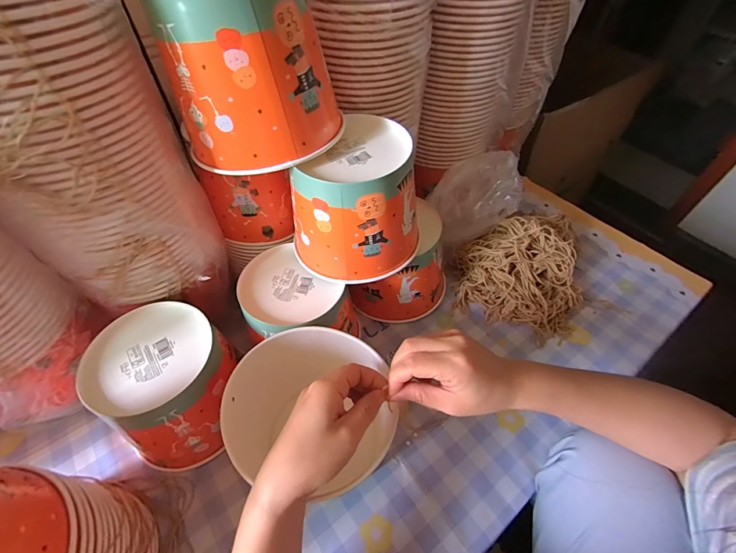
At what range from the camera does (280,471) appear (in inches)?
9.19

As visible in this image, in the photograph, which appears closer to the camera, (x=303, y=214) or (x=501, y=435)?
(x=303, y=214)

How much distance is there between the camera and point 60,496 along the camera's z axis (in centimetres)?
27.6

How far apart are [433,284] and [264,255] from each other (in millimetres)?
247

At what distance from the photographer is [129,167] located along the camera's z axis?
0.308 metres

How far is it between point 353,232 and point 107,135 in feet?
0.746

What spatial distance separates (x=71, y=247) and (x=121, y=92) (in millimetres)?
149

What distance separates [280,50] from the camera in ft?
0.922

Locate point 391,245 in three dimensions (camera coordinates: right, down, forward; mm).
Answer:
(27, -35, 394)

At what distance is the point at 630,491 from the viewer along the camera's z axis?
1.046 feet

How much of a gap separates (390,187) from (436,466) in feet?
1.092

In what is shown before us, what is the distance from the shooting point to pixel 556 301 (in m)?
0.542

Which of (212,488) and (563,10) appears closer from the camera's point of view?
(212,488)

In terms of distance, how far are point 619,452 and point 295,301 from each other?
0.366m

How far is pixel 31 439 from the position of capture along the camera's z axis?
0.439 metres

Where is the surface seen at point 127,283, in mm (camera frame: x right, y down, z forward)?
(-261, 7, 375)

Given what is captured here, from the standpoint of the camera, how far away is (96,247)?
1.086 ft

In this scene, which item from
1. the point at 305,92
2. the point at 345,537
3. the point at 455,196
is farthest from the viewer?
the point at 455,196

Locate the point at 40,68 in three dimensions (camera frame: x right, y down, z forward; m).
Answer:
(-0.224, -0.142, 0.237)

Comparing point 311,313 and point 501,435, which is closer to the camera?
point 311,313

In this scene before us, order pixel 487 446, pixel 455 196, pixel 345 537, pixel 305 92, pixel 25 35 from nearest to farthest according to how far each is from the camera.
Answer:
1. pixel 25 35
2. pixel 305 92
3. pixel 345 537
4. pixel 487 446
5. pixel 455 196

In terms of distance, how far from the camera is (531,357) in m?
0.518

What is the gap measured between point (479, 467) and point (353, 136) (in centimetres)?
41.7
